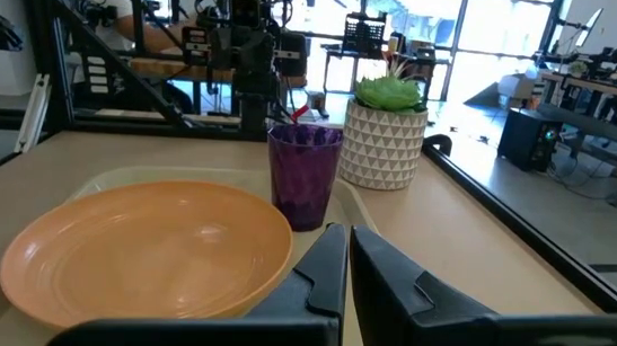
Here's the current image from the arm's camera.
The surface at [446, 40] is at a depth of 508 centimetres.
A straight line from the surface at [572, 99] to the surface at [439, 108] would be 171 centimetres long.
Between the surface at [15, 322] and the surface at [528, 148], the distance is 432 centimetres.
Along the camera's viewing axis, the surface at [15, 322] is 30 centimetres out.
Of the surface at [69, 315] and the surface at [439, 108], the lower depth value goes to the surface at [69, 315].
